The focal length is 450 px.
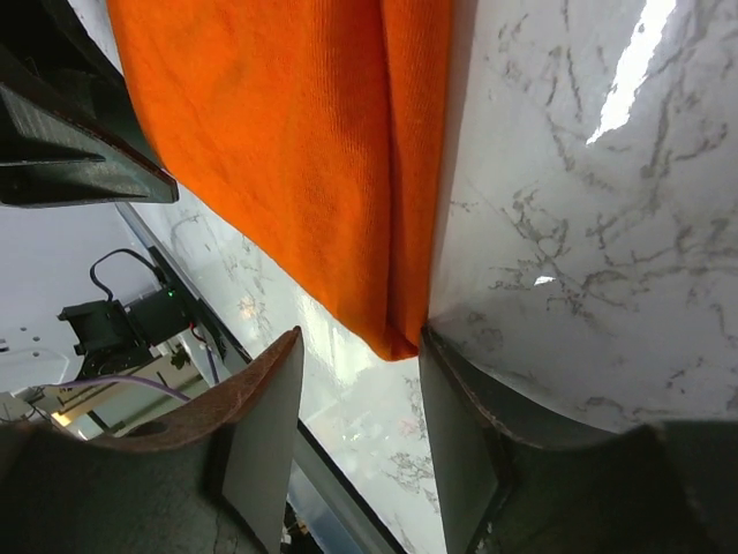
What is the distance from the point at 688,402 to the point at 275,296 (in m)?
0.221

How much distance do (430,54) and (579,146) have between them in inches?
1.30

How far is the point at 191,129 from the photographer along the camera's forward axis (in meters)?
0.181

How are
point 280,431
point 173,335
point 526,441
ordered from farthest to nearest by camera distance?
1. point 173,335
2. point 280,431
3. point 526,441

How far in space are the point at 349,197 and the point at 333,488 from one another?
0.385 m

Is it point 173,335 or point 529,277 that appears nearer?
point 529,277

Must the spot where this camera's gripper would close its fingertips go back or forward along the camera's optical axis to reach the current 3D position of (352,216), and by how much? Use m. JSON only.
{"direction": "back", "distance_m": 0.031}

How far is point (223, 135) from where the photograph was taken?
0.161 metres

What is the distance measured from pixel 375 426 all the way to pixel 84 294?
2.616 ft

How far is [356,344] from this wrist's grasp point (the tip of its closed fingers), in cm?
5.7

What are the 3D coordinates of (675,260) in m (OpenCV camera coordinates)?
(0.051, -0.003, 0.074)

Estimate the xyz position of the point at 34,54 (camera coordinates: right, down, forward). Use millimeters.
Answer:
(-164, -110, 221)

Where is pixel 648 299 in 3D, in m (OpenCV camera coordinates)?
(0.051, 0.004, 0.081)

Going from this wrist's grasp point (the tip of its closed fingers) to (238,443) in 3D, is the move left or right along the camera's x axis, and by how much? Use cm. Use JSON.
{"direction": "left", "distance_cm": 1.9}

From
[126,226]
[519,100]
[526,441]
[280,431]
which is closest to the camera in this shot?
[526,441]

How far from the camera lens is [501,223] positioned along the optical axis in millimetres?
100

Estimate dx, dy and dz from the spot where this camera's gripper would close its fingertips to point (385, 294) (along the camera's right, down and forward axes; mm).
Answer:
(8, -16, -14)

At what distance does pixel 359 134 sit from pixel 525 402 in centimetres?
6.6

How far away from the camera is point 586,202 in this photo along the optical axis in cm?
8.2

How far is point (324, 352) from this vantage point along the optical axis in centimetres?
24.9

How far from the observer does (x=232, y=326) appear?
445 mm

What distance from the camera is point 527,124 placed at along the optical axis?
0.083m

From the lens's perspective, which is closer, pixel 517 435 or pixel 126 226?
pixel 517 435

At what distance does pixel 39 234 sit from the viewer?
72.8 centimetres

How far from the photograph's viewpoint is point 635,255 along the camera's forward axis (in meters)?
0.079

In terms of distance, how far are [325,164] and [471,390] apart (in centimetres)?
6.3

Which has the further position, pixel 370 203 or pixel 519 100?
pixel 370 203
